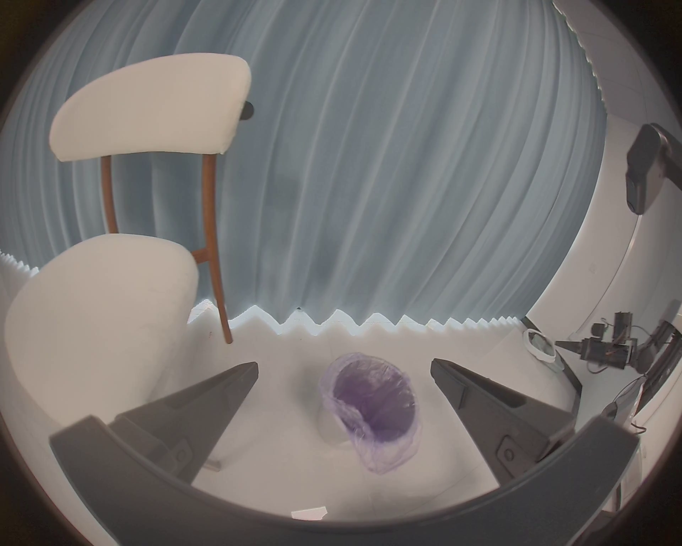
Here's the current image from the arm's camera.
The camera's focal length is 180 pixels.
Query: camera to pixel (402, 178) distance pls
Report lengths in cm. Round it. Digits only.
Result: 56
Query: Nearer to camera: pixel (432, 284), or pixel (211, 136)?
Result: pixel (211, 136)
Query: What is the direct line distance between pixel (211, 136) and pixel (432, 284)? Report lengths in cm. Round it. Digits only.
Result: 96
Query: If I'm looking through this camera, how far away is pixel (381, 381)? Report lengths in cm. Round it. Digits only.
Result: 43
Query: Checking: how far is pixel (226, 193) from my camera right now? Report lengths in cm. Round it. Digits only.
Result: 40
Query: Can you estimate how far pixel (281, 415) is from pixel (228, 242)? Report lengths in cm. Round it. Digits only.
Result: 54
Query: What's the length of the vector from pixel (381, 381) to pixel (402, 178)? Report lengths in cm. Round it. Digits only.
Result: 62
